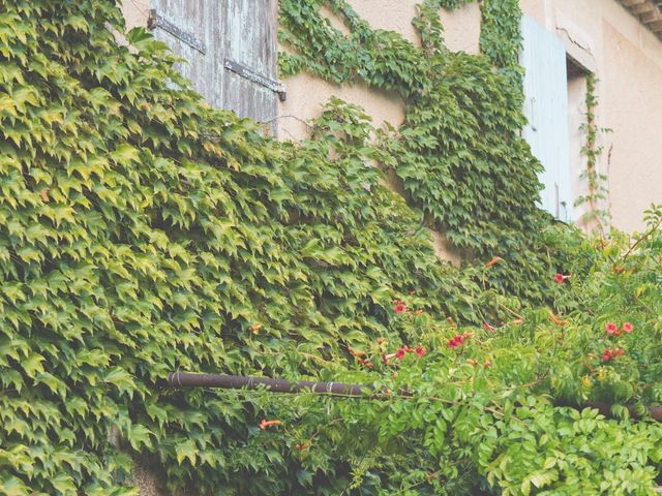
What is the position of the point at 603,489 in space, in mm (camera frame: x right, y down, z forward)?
(873, 774, 3348)

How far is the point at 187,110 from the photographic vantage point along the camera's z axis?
4965 millimetres

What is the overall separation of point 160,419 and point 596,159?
600cm

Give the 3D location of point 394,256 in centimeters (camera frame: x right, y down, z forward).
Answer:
(37, 5, 611)

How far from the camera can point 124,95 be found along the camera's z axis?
188 inches

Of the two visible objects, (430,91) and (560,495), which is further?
(430,91)

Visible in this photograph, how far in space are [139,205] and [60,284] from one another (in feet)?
1.97

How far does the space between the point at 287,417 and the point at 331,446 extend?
0.24 metres

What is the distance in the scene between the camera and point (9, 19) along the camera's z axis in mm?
4242

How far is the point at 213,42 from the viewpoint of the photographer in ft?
18.4

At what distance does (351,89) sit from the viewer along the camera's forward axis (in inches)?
261

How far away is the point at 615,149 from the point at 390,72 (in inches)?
143

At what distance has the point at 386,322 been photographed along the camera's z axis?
597 cm

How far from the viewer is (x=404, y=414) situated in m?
3.94

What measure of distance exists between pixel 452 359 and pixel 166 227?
1497 mm

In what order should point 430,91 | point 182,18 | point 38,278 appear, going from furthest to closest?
1. point 430,91
2. point 182,18
3. point 38,278

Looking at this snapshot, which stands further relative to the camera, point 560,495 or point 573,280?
point 573,280

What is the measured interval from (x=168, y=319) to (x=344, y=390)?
97 cm

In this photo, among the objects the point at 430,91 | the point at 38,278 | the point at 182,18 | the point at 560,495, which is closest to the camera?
the point at 560,495

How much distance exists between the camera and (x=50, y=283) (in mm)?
4148

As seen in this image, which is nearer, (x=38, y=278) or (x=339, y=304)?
(x=38, y=278)

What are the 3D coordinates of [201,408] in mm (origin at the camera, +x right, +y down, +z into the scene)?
(-576, 714, 4637)

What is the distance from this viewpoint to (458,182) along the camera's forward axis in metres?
7.13
